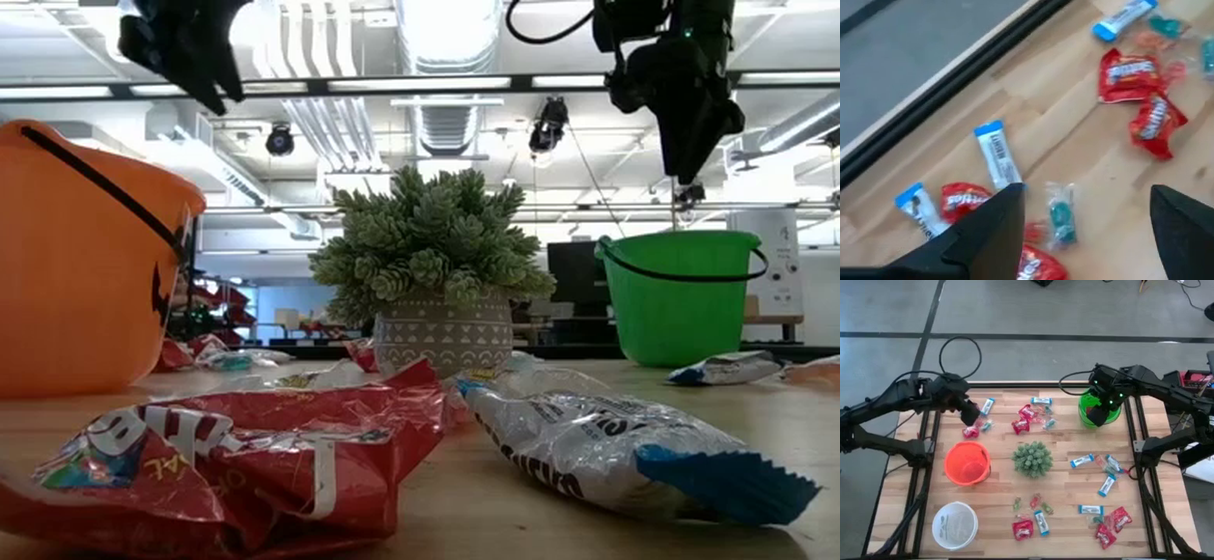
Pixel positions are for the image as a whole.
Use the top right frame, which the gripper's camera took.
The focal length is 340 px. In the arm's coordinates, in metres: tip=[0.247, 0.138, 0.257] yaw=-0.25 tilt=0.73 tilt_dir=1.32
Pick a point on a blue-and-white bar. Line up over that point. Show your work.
Blue-and-white bar: pixel (995, 154)
Where the gripper would land: (1071, 252)
Gap right in the picture ≈ -0.083 m
Gap up in the picture ≈ 0.105 m
Picture right, in the arm's axes = (cos(yaw), sin(yaw)) = (cos(-0.25), sin(-0.25)) = (0.969, -0.247)
Picture up, in the arm's axes = (-sin(yaw), cos(yaw)) = (0.247, 0.969)
Move = gap right × picture right + gap up × picture up = -0.083 × (0.969, -0.247) + 0.105 × (0.247, 0.969) = (-0.054, 0.122) m
Target = tip + move = (0.247, 0.138) + (-0.054, 0.122) = (0.193, 0.260) m
Distance to move = √((-0.054)² + 0.122²) = 0.133 m
Lined up before moving (within 0.02 m)? 0.133 ≥ 0.02, so no
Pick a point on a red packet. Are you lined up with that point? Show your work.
Red packet: pixel (964, 200)
Where the gripper would land: (1071, 252)
Gap right in the picture ≈ -0.109 m
Gap up in the picture ≈ 0.048 m
Picture right, in the arm's axes = (cos(yaw), sin(yaw)) = (cos(-0.25), sin(-0.25)) = (0.969, -0.247)
Picture up, in the arm's axes = (-sin(yaw), cos(yaw)) = (0.247, 0.969)
Move = gap right × picture right + gap up × picture up = -0.109 × (0.969, -0.247) + 0.048 × (0.247, 0.969) = (-0.094, 0.073) m
Target = tip + move = (0.247, 0.138) + (-0.094, 0.073) = (0.153, 0.211) m
Distance to move = √((-0.094)² + 0.073²) = 0.119 m
Lined up (within 0.02 m)? 0.119 ≥ 0.02, so no
